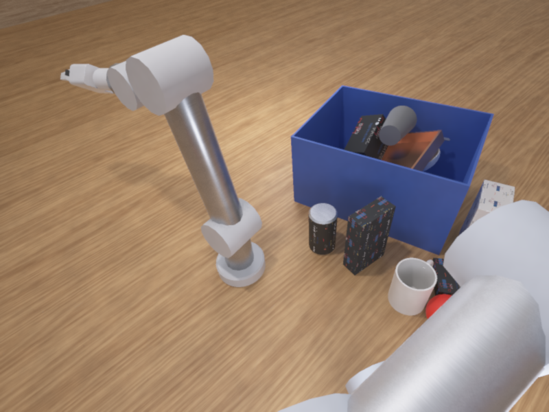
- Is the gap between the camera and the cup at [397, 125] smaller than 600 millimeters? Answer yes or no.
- No.
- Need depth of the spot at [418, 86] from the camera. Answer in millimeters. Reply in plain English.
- 1396 millimeters.
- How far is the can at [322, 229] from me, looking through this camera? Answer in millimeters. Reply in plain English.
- Somewhere near 747 millimeters.
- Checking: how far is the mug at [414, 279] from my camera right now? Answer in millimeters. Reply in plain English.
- It's roughly 718 millimeters from the lens.
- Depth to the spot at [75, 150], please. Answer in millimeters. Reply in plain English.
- The camera is 1251 millimeters from the spot at [75, 150].
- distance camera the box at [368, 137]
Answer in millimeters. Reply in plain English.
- The depth is 857 millimeters.
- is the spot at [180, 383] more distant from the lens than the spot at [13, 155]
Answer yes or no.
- No.
